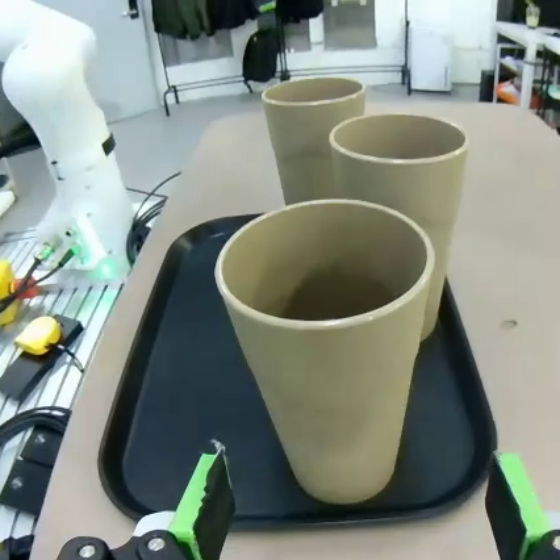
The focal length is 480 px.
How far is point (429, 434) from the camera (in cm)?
30.2
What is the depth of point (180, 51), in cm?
331.2
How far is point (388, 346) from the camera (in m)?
0.172
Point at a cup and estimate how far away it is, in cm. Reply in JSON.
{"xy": [324, 281], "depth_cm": 24.0}
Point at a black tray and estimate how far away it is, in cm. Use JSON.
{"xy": [189, 391], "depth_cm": 33.9}
